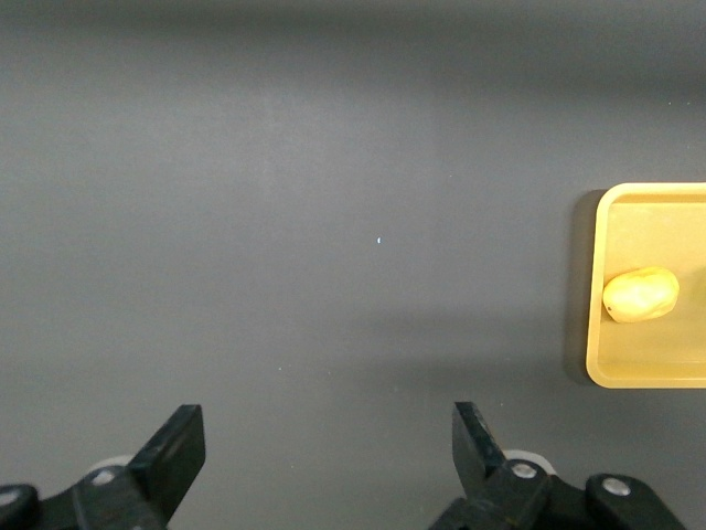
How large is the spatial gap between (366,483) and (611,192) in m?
0.50

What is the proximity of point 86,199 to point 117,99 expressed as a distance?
0.13 m

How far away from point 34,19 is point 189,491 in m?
0.65

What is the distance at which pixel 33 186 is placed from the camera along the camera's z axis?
55.2cm

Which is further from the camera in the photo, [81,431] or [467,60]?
[81,431]

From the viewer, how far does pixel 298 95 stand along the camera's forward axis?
0.54 metres

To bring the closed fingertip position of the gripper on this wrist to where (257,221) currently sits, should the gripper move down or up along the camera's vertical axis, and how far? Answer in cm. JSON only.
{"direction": "up", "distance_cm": 12.5}

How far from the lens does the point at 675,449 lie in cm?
59.3

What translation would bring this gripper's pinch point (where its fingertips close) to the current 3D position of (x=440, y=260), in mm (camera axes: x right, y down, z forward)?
(121, -75, 396)

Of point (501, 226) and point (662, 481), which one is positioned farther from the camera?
point (662, 481)

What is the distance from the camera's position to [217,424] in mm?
594

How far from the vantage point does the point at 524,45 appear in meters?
0.53

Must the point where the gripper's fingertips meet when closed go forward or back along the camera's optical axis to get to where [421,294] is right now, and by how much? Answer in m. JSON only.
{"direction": "forward", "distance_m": 0.403}

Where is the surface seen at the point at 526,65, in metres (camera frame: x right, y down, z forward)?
(0.212, -0.254, 0.528)

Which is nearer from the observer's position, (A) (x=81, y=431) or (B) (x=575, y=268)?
(B) (x=575, y=268)

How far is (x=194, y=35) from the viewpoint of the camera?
0.53m

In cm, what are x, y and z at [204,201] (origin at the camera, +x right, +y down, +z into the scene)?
(-19.7, -8.8, 55.3)

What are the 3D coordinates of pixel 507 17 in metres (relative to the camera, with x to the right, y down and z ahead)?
(0.186, -0.311, 0.521)

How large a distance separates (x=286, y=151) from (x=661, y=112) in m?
0.48

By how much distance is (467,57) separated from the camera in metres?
0.53

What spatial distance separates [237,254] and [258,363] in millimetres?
151

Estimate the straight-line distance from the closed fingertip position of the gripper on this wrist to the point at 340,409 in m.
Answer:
0.44

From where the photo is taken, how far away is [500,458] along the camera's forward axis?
0.379 feet

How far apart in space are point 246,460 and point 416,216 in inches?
16.26

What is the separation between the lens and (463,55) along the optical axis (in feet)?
1.73
